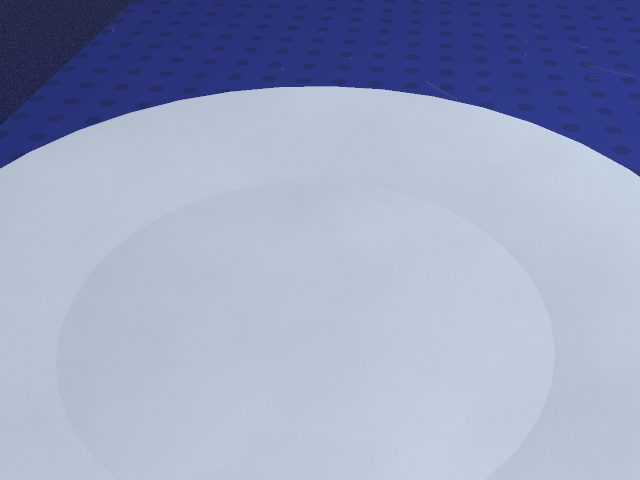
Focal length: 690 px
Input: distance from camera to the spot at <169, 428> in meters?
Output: Roughly 0.186 m
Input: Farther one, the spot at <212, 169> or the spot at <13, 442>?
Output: The spot at <212, 169>
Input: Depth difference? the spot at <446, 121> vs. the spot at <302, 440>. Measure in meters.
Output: Roughly 0.115 m
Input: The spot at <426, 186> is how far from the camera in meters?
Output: Roughly 0.276 m
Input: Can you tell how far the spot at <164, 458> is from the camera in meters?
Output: Roughly 0.179 m
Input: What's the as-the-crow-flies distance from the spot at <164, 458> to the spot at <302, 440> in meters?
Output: Roughly 0.036 m
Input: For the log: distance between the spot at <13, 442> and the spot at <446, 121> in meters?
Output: Roughly 0.207 m
